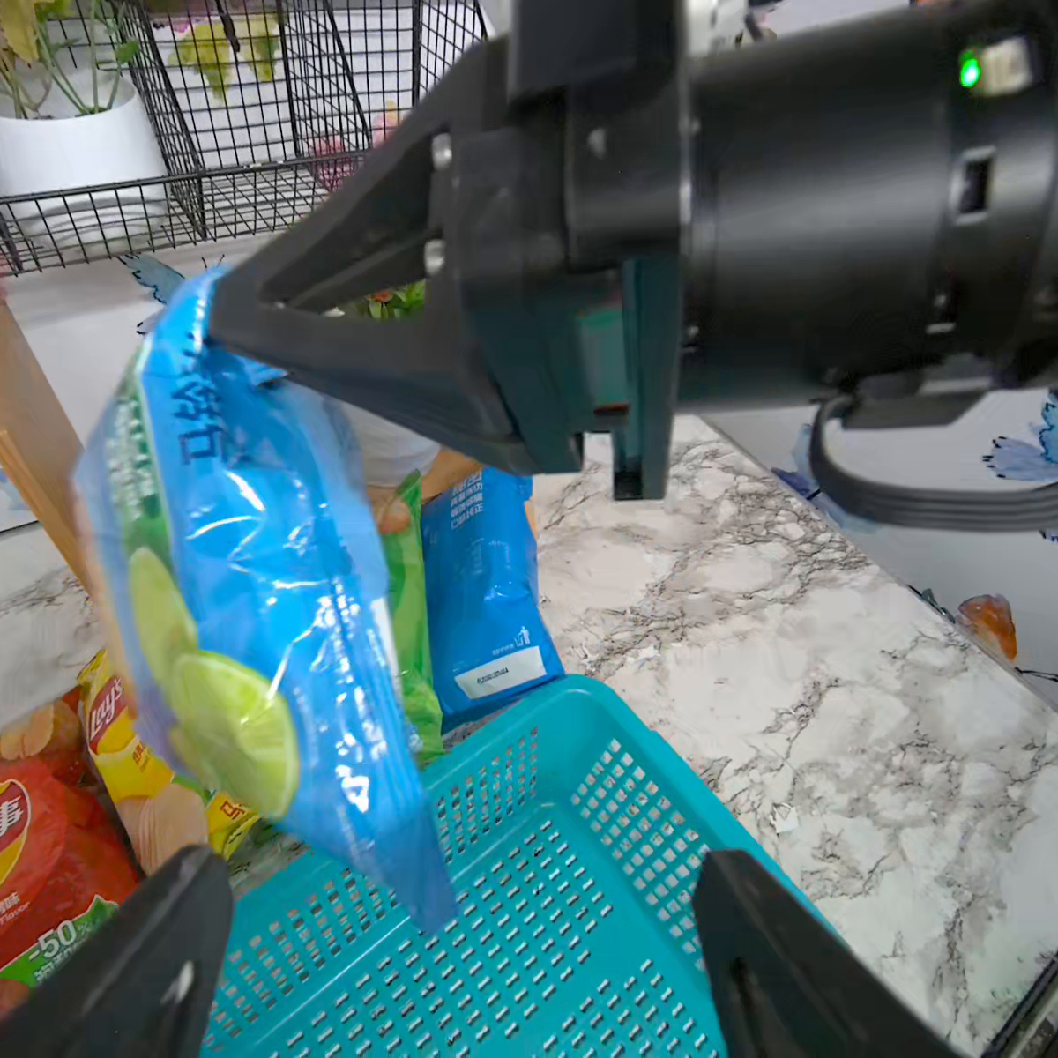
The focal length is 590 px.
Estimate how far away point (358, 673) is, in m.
0.138
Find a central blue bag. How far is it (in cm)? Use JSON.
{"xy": [248, 567], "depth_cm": 13.2}
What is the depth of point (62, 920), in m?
0.321
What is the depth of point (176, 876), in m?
0.085
